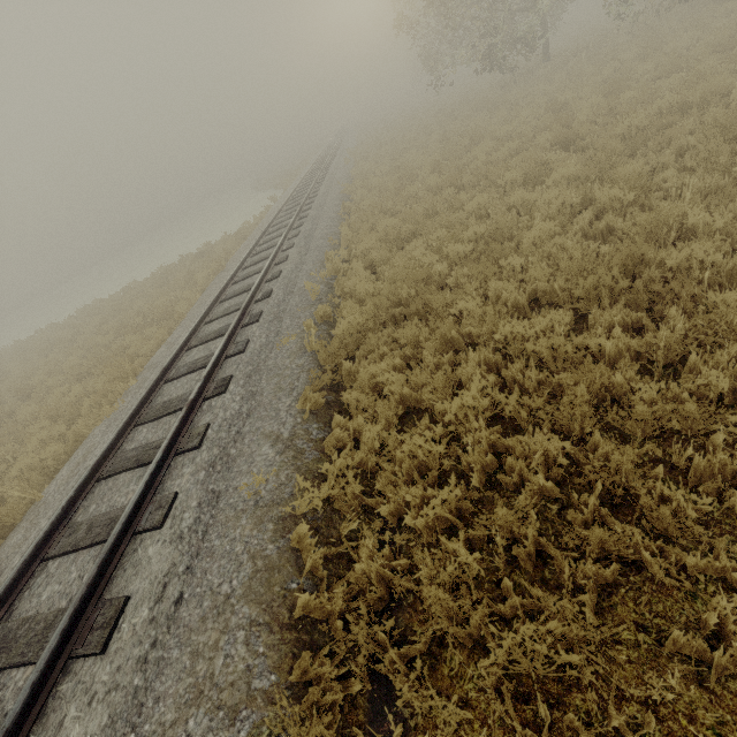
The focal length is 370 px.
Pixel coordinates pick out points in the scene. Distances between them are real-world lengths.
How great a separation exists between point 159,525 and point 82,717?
1.68m

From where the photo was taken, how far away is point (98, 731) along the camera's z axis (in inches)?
116

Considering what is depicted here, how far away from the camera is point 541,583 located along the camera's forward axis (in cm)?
302

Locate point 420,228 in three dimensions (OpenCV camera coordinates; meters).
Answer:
(1.35, -3.61, 9.51)

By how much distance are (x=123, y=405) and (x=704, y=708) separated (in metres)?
9.67

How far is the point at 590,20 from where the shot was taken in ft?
95.5

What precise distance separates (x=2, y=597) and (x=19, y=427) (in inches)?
309

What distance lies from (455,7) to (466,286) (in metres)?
19.1

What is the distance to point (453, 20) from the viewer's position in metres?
17.3

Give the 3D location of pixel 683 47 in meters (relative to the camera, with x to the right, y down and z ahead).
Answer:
(10.68, -10.87, 12.49)

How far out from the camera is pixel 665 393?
358 cm

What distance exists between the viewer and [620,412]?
3482 mm

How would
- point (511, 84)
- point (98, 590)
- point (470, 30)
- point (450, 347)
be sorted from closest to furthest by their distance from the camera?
point (98, 590)
point (450, 347)
point (470, 30)
point (511, 84)

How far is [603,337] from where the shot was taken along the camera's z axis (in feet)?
14.3

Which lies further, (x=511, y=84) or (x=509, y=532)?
(x=511, y=84)

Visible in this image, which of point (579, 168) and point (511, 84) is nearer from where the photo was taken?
point (579, 168)

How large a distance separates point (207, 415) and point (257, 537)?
2.74m

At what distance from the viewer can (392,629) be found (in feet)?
10.6

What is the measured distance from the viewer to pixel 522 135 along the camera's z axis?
12312 mm

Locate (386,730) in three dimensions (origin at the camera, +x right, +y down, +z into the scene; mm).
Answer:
(133, 2701, 2748)

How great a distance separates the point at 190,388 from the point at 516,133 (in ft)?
41.0

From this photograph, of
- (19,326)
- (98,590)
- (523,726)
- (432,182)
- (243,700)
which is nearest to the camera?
(523,726)
